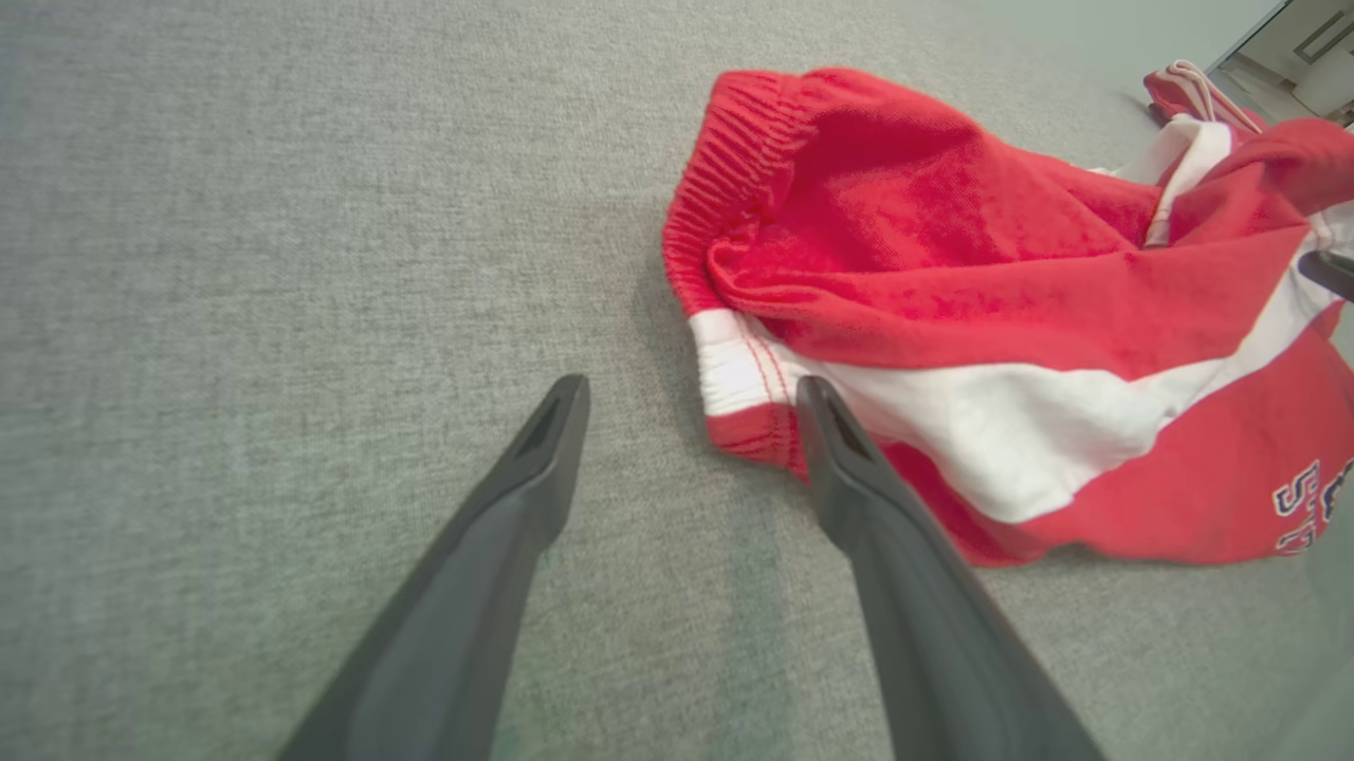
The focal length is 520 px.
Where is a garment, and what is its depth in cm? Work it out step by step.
Location: (952, 286)
Edge pixels: (1007, 145), (1013, 566)
Apparent span = √((1013 - 1007)² + (566 - 145)²) = 421 px
True span ≈ 10.0 cm
Depth = focal length × true span / apparent span = 520 × 10.0 / 421 = 12.4 cm
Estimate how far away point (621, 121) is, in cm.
15.3
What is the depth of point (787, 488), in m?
0.12
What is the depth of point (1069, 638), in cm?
12.6
